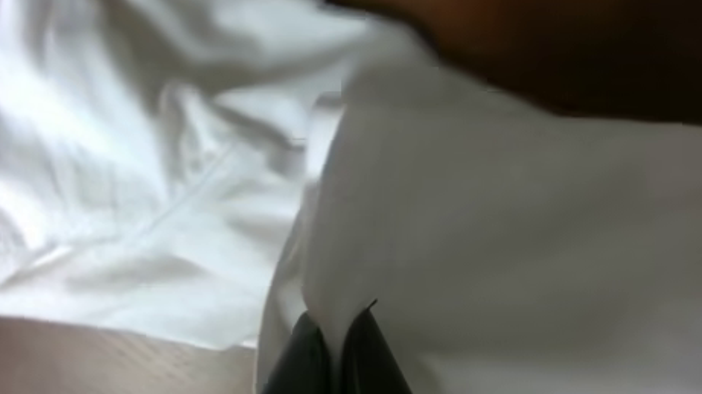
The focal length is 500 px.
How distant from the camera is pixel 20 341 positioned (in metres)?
0.22

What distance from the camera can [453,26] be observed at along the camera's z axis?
18.9cm

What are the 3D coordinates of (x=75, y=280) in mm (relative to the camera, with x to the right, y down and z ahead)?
(-108, 33, 192)

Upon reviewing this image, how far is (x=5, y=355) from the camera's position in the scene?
22.1 cm

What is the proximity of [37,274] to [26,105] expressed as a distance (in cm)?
6.9

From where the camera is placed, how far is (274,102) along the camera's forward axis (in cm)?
16.4

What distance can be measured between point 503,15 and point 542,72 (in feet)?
0.09

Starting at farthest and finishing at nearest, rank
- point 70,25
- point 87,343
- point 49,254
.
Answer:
point 87,343
point 49,254
point 70,25

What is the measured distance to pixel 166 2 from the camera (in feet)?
0.55

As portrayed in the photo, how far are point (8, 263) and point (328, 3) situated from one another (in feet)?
0.52

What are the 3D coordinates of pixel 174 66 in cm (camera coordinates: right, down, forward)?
(-6.1, -4.5, 16.6)

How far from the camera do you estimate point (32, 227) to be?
0.569ft

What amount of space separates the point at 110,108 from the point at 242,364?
0.12 m

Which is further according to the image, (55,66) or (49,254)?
(49,254)

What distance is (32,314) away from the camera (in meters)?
0.20

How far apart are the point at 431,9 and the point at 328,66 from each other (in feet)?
0.16

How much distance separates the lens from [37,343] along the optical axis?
8.62 inches

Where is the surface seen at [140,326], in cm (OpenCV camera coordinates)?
(-8.5, 5.2, 20.0)

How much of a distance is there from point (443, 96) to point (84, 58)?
0.408ft

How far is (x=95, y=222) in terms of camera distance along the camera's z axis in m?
0.17

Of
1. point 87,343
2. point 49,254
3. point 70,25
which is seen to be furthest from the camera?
point 87,343

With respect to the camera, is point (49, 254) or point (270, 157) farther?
point (49, 254)

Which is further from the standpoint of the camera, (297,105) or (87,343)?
(87,343)
